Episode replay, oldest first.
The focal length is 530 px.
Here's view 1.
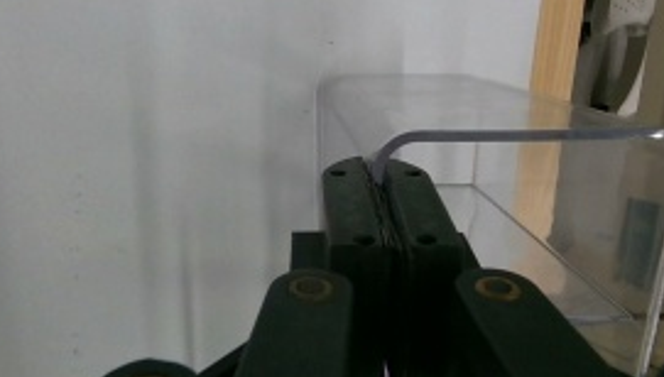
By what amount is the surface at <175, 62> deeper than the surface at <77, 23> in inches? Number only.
0.8
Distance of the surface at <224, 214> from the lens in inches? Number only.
7.0
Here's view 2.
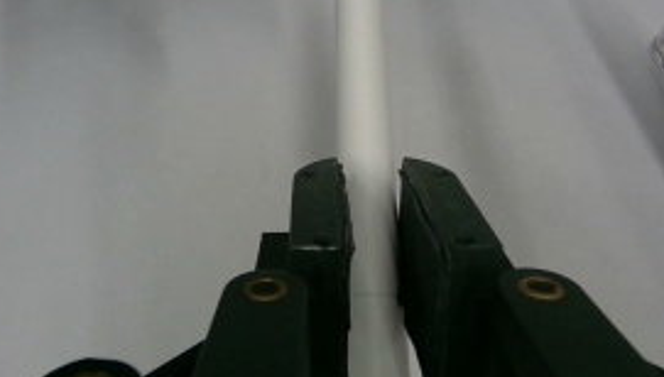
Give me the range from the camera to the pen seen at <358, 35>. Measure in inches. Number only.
4.6
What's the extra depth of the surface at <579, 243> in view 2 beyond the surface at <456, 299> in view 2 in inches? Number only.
4.0
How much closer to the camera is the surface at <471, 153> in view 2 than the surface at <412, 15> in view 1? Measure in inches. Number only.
1.1
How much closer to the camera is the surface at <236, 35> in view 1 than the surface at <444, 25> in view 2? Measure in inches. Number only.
1.8
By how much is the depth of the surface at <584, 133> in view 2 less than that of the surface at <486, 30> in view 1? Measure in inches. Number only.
2.5
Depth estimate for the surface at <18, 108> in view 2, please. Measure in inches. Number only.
8.0
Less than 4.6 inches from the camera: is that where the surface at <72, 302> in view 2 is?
no
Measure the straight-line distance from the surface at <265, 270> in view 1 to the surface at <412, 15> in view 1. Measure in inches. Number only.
4.6
